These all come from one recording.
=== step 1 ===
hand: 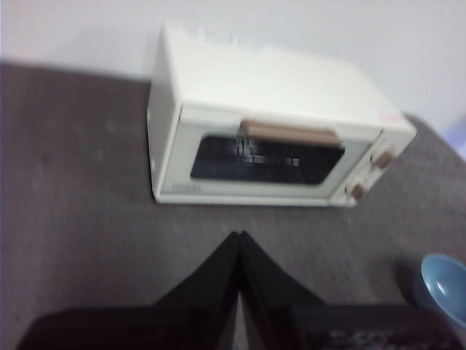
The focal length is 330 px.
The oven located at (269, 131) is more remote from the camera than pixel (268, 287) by 11.9 in.
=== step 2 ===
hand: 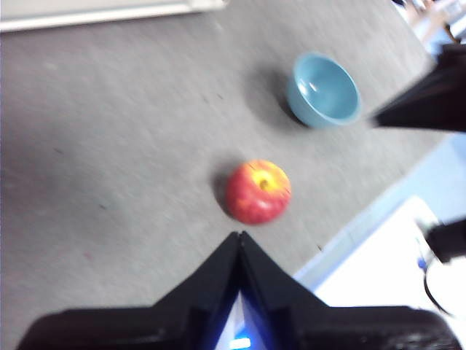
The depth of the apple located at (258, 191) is 15.1 in.
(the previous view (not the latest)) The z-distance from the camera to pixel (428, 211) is 28.6 in.
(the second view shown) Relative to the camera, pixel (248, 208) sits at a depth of 15.0 in.
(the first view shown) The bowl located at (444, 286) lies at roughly 21.9 in from the camera.
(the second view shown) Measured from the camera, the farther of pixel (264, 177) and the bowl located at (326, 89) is the bowl located at (326, 89).
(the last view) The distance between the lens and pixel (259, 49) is 21.2 in.
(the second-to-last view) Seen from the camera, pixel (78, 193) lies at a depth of 18.6 in.
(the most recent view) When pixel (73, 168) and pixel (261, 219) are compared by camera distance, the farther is pixel (261, 219).
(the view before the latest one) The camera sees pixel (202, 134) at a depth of 15.8 in.
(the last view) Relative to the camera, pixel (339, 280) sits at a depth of 17.1 in.
